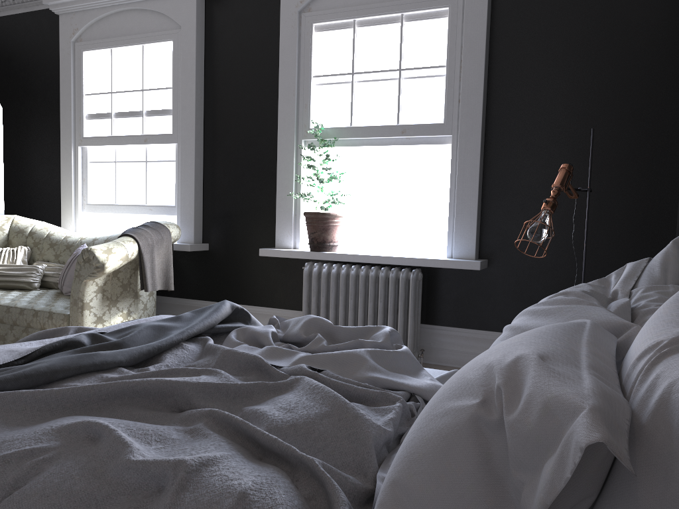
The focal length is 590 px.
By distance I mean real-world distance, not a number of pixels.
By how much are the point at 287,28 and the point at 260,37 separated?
1.28 feet

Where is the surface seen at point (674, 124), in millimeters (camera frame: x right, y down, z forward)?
(2373, -1003, 4170)

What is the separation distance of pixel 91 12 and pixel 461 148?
426 centimetres

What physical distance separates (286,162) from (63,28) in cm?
317

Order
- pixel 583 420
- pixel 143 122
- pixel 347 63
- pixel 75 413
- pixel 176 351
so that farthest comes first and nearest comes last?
pixel 143 122, pixel 347 63, pixel 176 351, pixel 75 413, pixel 583 420

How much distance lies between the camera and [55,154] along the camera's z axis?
6.73 meters

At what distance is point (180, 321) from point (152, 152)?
4091 millimetres

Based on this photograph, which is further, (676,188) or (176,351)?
(676,188)

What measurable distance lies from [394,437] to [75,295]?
3.50 m

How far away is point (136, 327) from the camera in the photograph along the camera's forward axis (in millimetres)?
2347

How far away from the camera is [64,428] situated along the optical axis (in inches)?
55.5

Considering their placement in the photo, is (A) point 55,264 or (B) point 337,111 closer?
(B) point 337,111

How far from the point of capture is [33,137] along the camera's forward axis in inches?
270

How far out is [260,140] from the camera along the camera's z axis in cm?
559

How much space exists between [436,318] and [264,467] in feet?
12.6

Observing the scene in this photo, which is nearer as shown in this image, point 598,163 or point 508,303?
point 598,163

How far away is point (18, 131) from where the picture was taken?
6960mm

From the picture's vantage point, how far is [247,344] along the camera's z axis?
236 centimetres

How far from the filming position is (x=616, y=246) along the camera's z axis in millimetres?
4373

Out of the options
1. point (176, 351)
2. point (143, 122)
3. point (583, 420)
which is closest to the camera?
point (583, 420)

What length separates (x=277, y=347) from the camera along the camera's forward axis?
215cm

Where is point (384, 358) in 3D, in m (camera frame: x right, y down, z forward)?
(0.15, 0.31, 2.00)

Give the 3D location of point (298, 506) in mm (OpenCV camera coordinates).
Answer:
(-80, 463, 1132)
